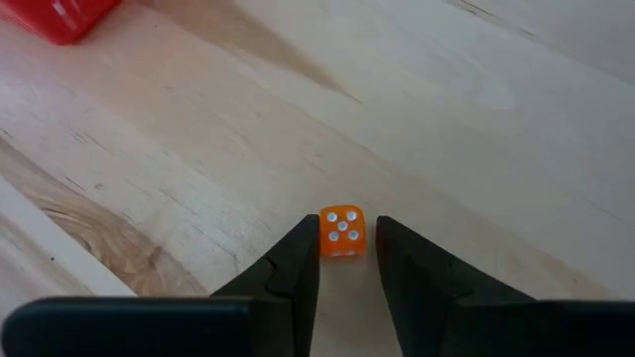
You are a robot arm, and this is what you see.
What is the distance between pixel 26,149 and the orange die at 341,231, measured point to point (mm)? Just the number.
116
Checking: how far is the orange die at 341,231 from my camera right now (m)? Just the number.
0.10
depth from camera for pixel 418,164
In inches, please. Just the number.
4
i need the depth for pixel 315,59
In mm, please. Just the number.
127
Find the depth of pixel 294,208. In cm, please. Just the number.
11
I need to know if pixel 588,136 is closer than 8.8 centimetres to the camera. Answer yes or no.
no
